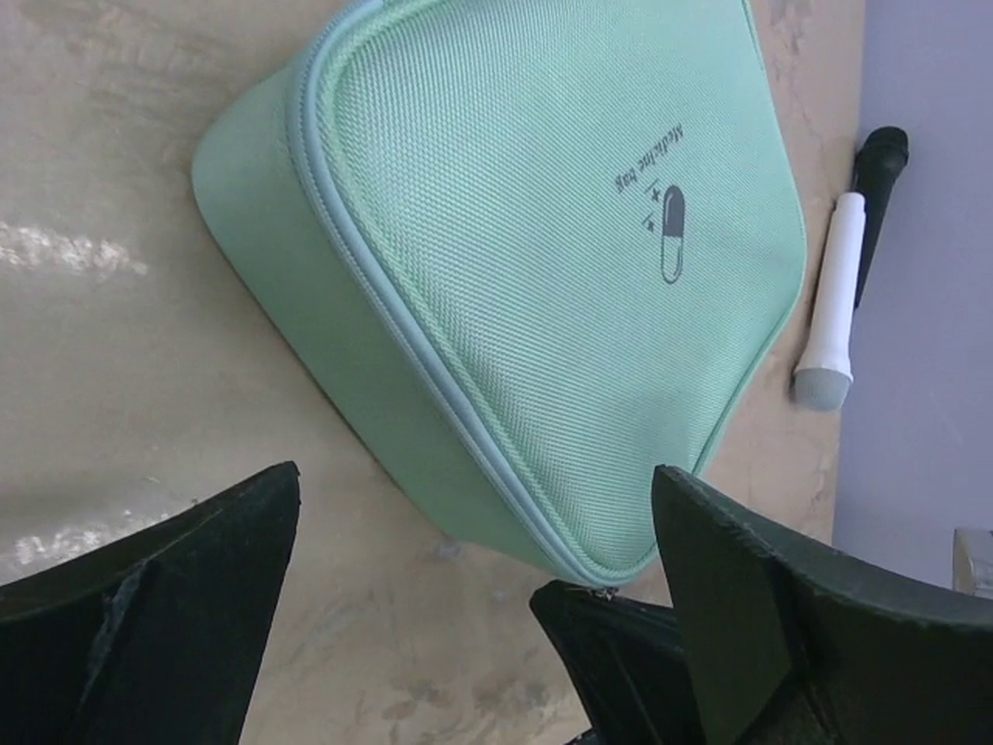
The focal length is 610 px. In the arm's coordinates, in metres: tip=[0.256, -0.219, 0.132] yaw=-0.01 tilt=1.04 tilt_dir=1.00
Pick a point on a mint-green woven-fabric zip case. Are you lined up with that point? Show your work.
Mint-green woven-fabric zip case: pixel (512, 218)
Going straight down, the gripper lands at: (276, 432)
Offset right in the picture ≈ 0.038 m
Offset up in the picture ≈ 0.073 m
Picture right, in the arm's axes = (cos(yaw), sin(yaw)) = (cos(-0.01), sin(-0.01)) = (1.000, -0.010)
Picture up, in the arm's axes = (-sin(yaw), cos(yaw)) = (0.010, 1.000)
Move = offset right × picture right + offset up × picture up = 0.038 × (1.000, -0.010) + 0.073 × (0.010, 1.000) = (0.039, 0.073) m
Target = tip + move = (0.256, -0.219) + (0.039, 0.073) = (0.295, -0.146) m
Distance to move = √(0.039² + 0.073²) = 0.083 m
Lined up (within 0.02 m)? 0.083 ≥ 0.02, so no
